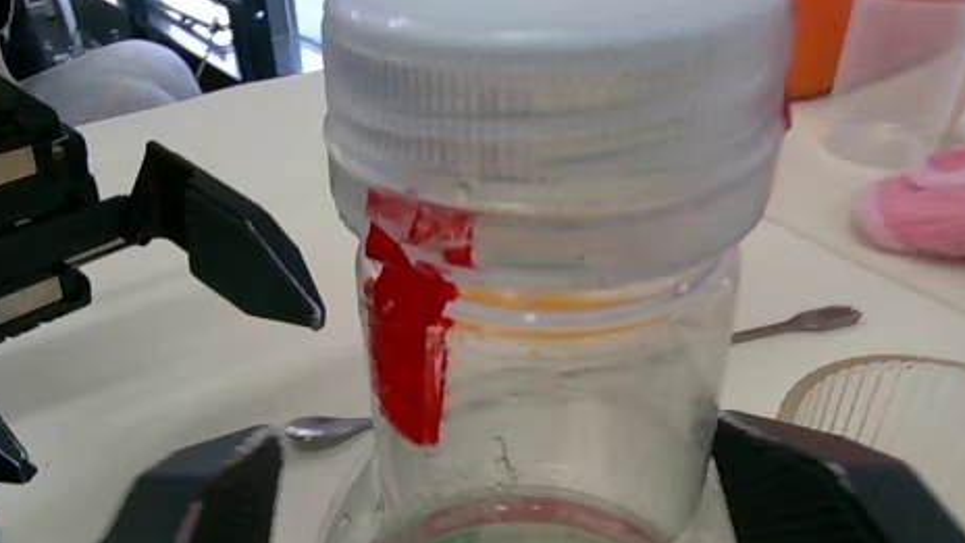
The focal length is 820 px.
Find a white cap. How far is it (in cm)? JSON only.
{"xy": [577, 90], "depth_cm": 5.8}
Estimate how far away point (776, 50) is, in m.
0.064
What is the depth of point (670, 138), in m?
0.062
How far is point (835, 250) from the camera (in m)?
0.406
